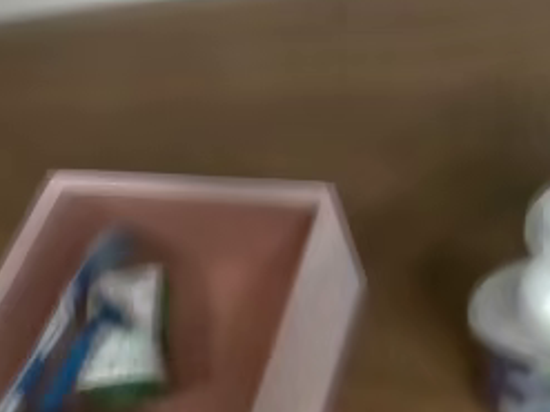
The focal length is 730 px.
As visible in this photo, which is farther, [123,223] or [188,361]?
[123,223]

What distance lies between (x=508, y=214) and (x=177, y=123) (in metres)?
0.270

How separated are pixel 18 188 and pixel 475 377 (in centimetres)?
40.6

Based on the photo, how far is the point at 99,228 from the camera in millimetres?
493

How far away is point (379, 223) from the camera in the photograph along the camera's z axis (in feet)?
1.601

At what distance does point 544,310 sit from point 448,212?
0.642 ft

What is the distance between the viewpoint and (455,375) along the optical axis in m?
0.411

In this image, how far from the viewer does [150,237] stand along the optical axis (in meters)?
0.497

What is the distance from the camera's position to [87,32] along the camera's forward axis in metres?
0.738

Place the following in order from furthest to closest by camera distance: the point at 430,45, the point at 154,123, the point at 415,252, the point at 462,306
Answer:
the point at 154,123
the point at 430,45
the point at 415,252
the point at 462,306

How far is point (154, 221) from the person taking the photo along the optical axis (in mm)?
475

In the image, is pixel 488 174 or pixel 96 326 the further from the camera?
pixel 488 174

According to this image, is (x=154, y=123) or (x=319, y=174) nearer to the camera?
(x=319, y=174)

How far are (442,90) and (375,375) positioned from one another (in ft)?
0.731

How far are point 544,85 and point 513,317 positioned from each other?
0.833ft

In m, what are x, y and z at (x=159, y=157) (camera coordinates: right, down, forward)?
(-0.096, -0.040, 0.588)

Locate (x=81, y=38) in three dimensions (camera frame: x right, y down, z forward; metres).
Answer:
(-0.201, -0.173, 0.735)

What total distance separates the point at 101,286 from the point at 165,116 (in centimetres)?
19.2

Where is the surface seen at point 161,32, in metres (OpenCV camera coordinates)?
(-0.111, -0.166, 0.696)

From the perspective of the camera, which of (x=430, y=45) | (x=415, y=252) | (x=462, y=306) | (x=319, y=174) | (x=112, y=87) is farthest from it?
(x=112, y=87)

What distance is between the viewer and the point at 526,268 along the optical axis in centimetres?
30.2

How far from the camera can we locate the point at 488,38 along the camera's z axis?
1.855 ft

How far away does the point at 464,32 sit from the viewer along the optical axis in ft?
1.897
